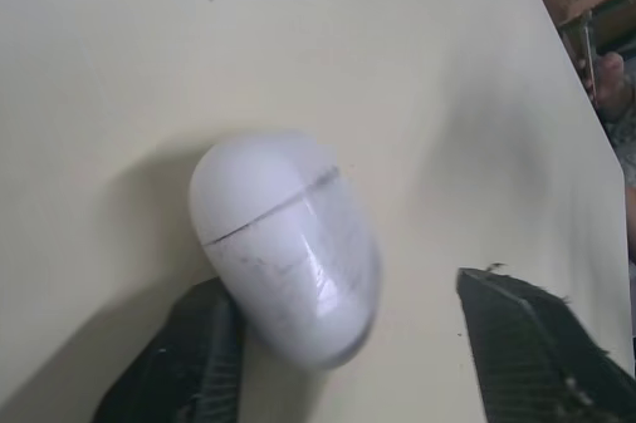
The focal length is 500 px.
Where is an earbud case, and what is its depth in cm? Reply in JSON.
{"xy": [285, 265], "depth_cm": 8.2}
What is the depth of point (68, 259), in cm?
8.7
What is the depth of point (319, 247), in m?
0.08
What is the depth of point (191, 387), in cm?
6.5
